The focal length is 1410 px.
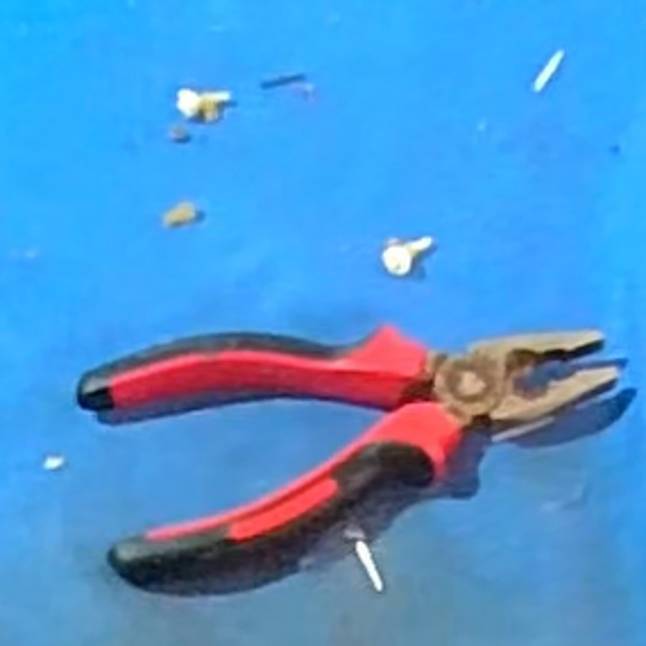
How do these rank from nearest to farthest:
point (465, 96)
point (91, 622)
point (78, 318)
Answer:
point (91, 622) < point (78, 318) < point (465, 96)

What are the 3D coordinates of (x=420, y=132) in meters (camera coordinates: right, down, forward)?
(0.035, -0.069, 0.510)

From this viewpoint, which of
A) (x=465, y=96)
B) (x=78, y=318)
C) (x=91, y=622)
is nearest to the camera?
(x=91, y=622)

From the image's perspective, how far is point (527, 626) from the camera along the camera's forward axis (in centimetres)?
39.9

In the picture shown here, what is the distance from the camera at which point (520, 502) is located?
1.373 ft

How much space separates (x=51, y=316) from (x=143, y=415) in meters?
0.053

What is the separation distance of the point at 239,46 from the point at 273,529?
0.207 meters

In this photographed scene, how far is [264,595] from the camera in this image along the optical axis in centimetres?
40.5

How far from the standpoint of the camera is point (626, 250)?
46.9 centimetres

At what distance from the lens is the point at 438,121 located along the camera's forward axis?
513 millimetres

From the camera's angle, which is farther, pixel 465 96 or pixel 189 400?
pixel 465 96

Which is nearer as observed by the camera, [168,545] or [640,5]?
[168,545]

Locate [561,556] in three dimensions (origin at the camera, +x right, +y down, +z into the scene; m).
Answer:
(0.069, 0.068, 0.409)

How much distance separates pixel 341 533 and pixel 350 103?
6.92 inches

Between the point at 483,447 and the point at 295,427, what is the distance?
0.058 meters

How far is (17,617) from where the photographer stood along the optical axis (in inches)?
15.92

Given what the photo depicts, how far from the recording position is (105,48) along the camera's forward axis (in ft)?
1.738

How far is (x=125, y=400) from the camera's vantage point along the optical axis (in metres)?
0.434

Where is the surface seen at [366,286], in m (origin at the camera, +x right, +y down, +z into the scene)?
(0.014, -0.012, 0.462)

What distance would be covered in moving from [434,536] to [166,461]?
0.085 meters

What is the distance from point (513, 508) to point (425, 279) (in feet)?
0.280

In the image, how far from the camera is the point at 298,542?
1.349 feet

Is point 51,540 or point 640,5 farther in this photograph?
point 640,5
